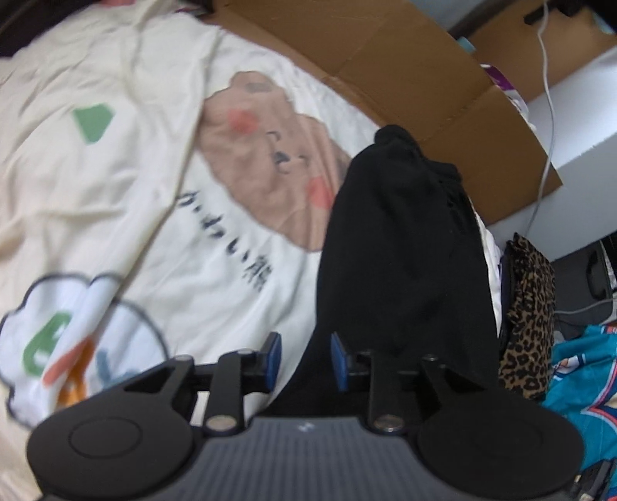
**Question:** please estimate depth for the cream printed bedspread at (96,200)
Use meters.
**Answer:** around 0.159 meters

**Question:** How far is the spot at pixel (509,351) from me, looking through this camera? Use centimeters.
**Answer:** around 33.1 centimeters

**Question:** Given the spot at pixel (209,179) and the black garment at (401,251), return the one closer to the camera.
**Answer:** the spot at pixel (209,179)

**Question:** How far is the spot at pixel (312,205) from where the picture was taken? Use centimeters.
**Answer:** around 26.7 centimeters

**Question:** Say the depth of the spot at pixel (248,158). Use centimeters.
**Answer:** around 24.6 centimeters

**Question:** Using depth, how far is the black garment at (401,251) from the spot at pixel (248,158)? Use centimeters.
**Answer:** around 17.5 centimeters

